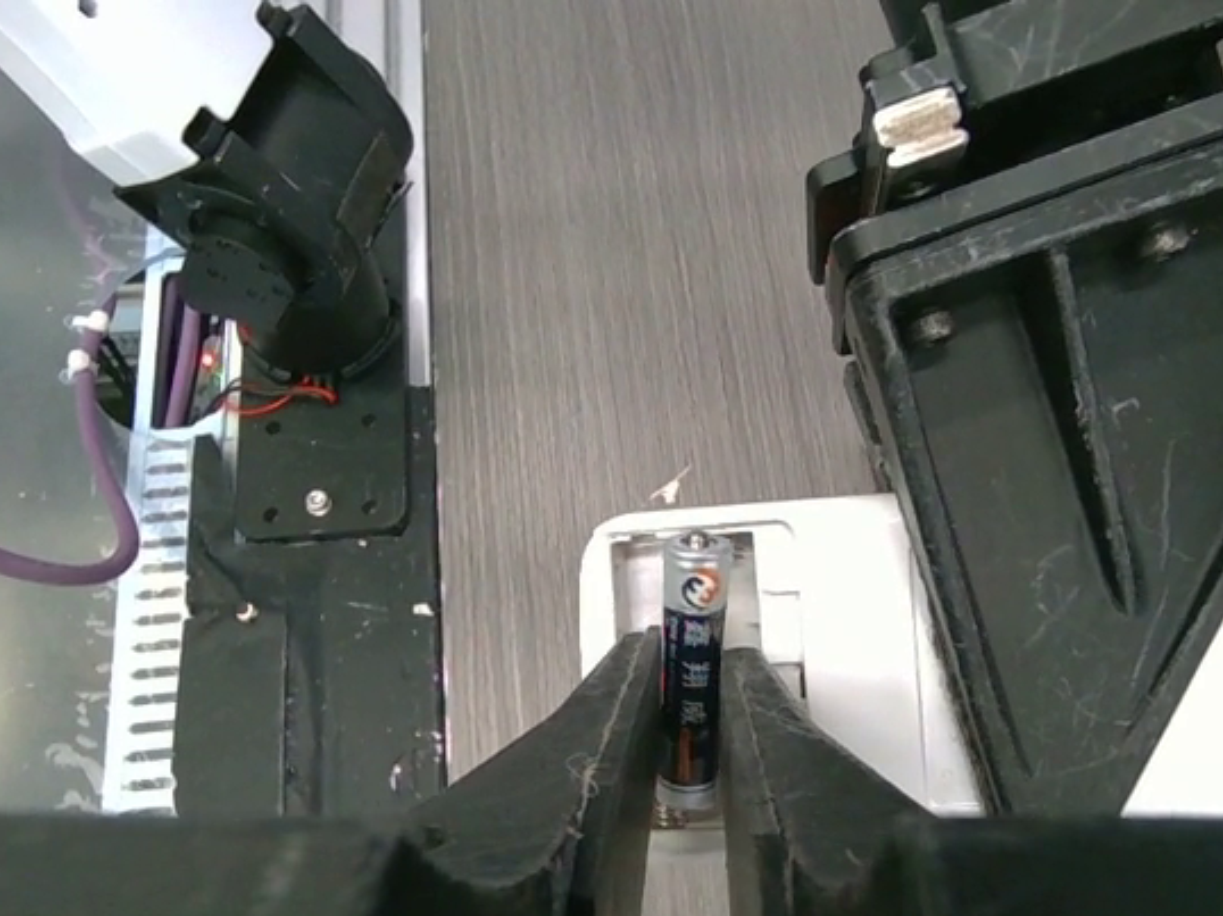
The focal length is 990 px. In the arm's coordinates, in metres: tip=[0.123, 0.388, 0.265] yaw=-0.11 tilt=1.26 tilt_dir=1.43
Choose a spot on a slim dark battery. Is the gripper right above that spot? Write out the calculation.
Slim dark battery: pixel (694, 551)
Where the gripper would land: (683, 659)
Offset right in the picture: about 0.001 m
Offset up in the picture: about 0.011 m
Picture right, in the arm's axes = (cos(yaw), sin(yaw)) = (cos(-0.11), sin(-0.11)) = (0.994, -0.110)
Picture up, in the arm's axes = (-sin(yaw), cos(yaw)) = (0.110, 0.994)
Move = offset right * picture right + offset up * picture up = 0.001 * (0.994, -0.110) + 0.011 * (0.110, 0.994) = (0.002, 0.011) m
New position = tip + move = (0.123, 0.388) + (0.002, 0.011) = (0.125, 0.399) m
Distance to move = sqrt(0.002^2 + 0.011^2) = 0.011 m
Lined up (within 0.02 m)? 0.011 < 0.02, so yes
